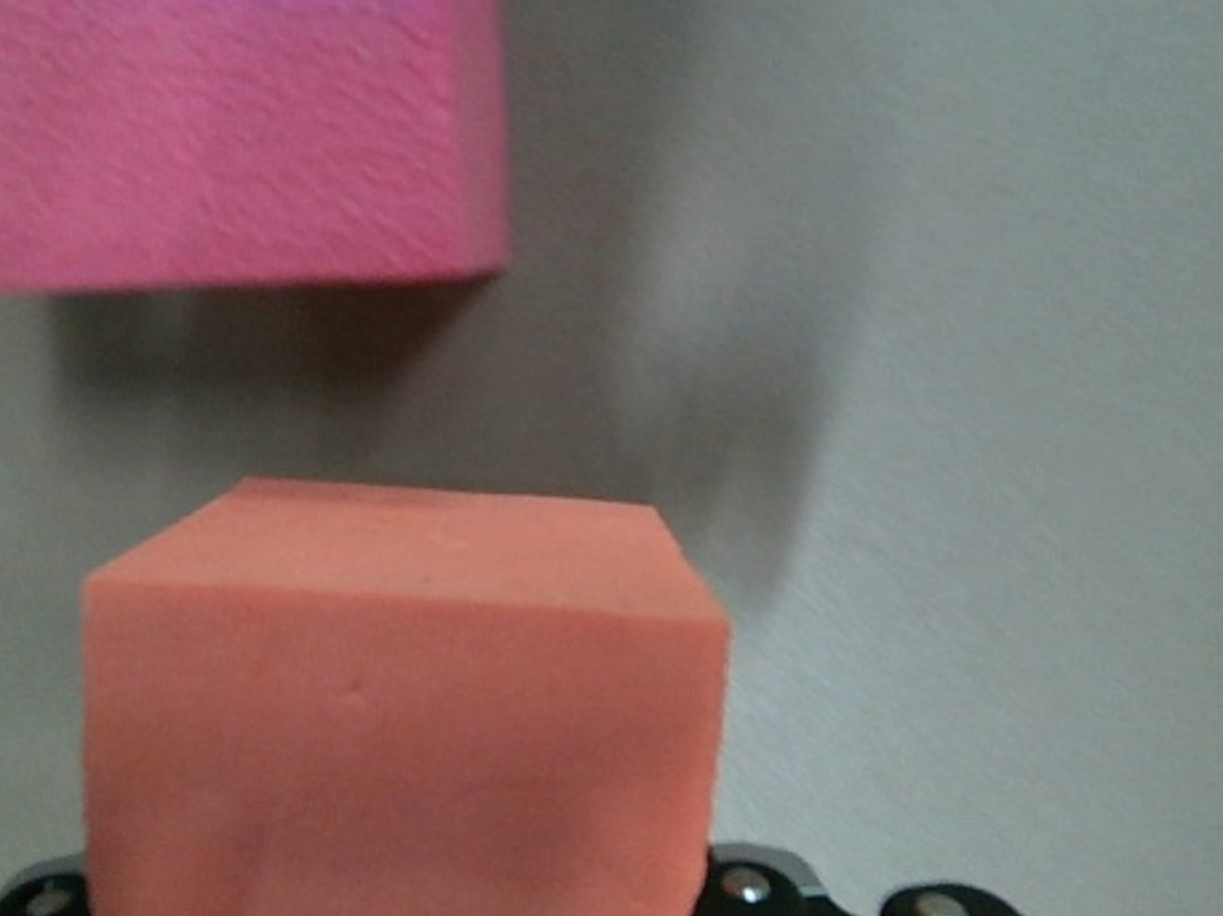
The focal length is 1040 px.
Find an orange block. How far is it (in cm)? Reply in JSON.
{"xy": [401, 730], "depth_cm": 9.6}
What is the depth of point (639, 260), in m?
0.175
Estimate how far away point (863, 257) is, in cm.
17.2
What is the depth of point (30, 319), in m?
0.187
